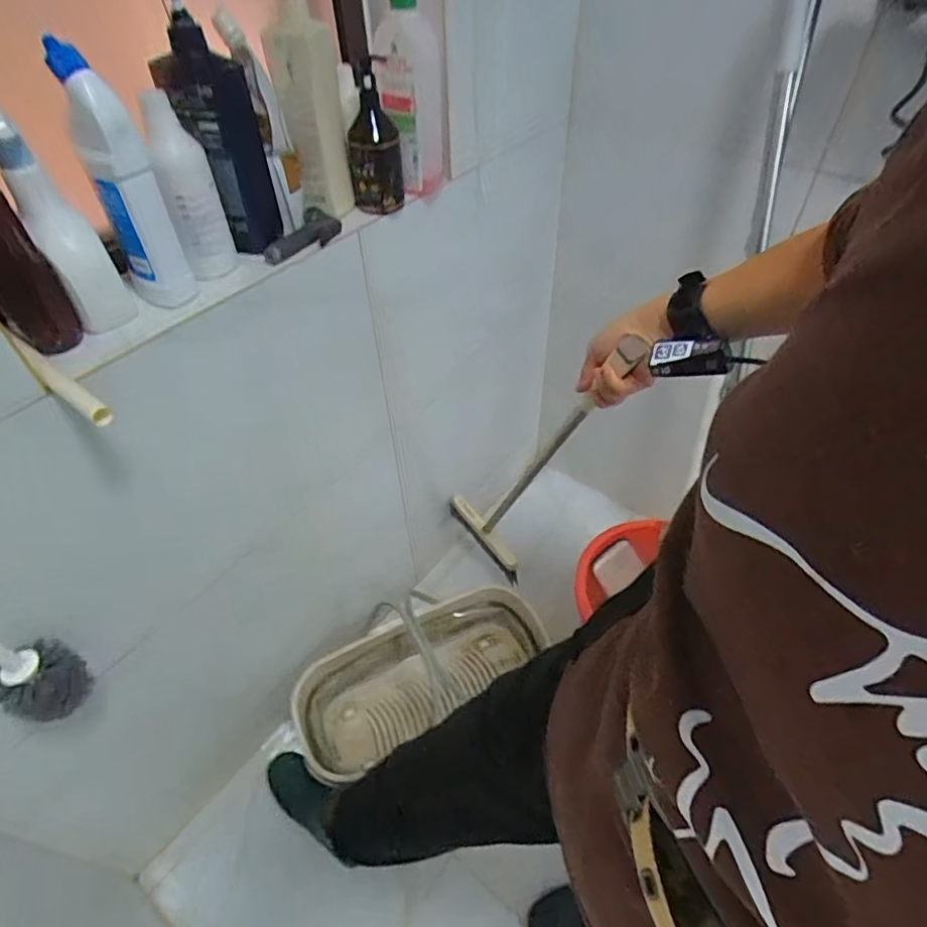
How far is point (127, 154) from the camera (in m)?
0.593
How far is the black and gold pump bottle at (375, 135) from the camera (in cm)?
84.7
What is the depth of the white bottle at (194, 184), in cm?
68.4
